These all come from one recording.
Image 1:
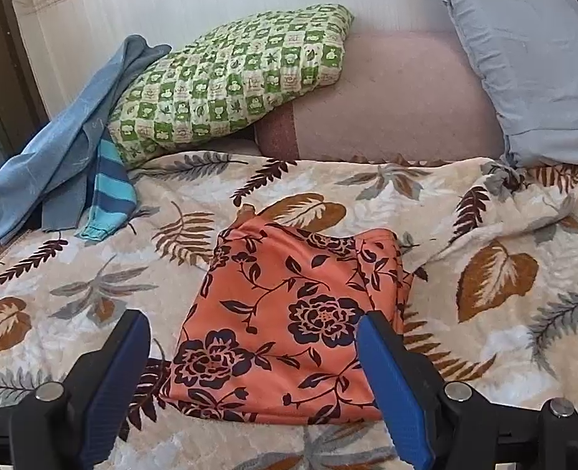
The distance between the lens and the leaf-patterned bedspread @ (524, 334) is 35 centimetres.
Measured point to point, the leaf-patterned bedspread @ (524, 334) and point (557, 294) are 12 centimetres apart.
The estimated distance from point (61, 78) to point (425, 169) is 125 centimetres.
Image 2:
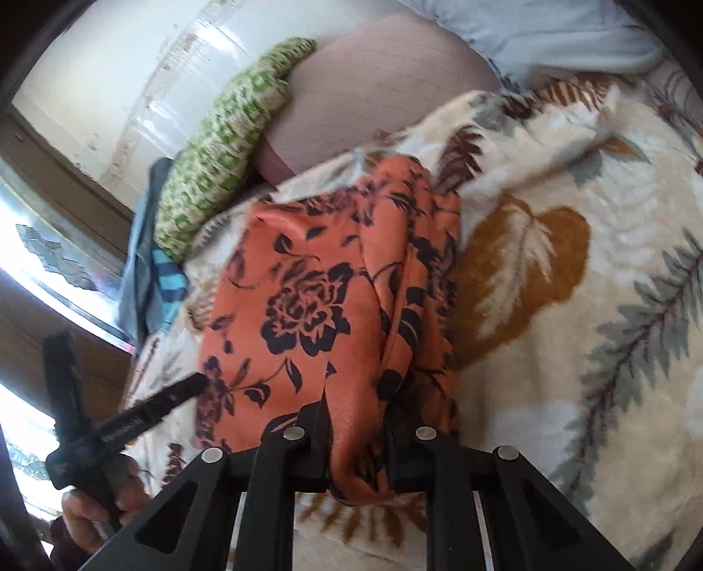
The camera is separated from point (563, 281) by 14 centimetres.
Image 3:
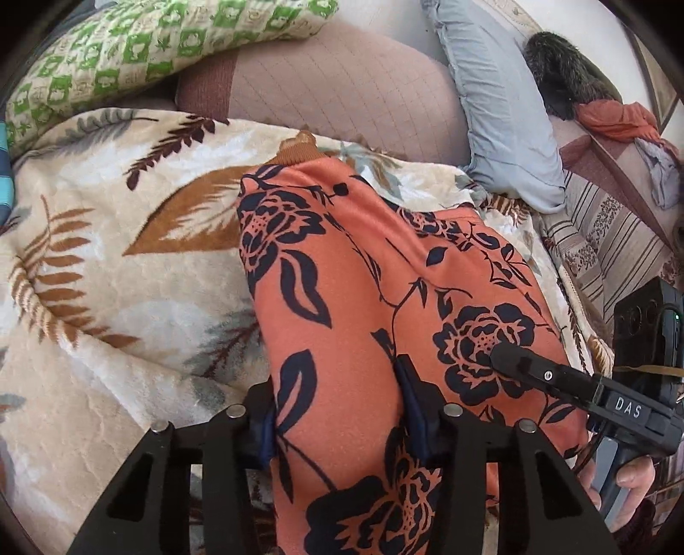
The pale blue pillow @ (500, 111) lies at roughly 31 centimetres from the camera.
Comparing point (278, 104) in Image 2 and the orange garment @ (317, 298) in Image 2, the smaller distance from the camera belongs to the orange garment @ (317, 298) in Image 2.
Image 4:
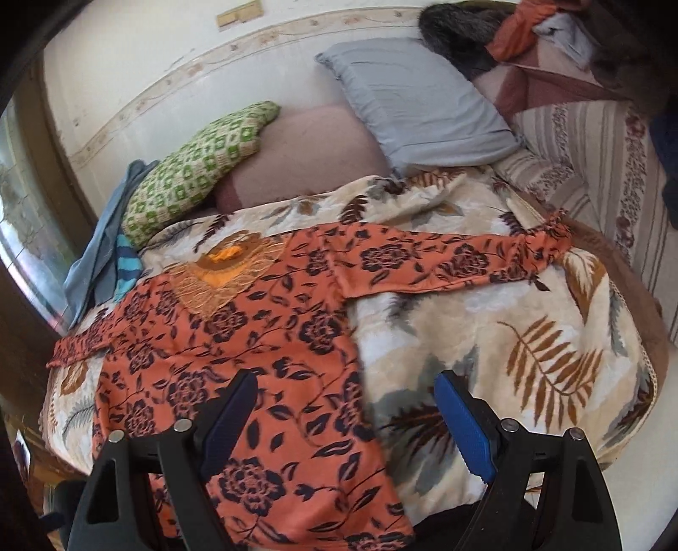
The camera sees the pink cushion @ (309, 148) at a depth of 61 centimetres.
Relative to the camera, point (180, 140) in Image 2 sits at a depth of 86 centimetres.
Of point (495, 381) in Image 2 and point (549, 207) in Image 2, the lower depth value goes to point (495, 381) in Image 2.
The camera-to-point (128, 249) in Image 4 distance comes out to 55 centimetres.
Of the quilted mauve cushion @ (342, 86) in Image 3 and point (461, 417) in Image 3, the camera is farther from the quilted mauve cushion @ (342, 86) in Image 3.
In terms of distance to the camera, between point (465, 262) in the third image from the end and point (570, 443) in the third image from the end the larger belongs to point (465, 262) in the third image from the end.
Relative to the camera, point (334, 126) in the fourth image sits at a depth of 60 centimetres.
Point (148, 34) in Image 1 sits 100 centimetres from the camera.
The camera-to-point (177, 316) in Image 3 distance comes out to 15 centimetres.
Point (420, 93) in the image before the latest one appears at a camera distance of 35 centimetres.
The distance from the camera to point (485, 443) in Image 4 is 6 centimetres.
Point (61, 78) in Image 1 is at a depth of 113 centimetres.
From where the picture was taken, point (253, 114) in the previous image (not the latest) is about 32 centimetres away.
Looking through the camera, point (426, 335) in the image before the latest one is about 15 centimetres away.
